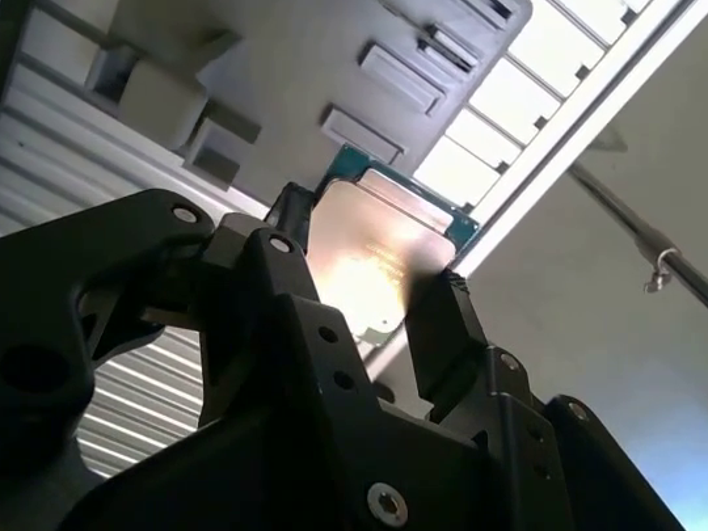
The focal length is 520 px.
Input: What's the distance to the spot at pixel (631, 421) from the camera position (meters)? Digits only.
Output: 1.732
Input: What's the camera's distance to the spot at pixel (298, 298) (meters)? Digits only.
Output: 0.090
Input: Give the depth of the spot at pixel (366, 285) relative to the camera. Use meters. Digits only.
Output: 0.150
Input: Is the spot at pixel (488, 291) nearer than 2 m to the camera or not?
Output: yes
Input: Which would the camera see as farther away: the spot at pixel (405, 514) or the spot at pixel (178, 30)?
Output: spot at pixel (178, 30)
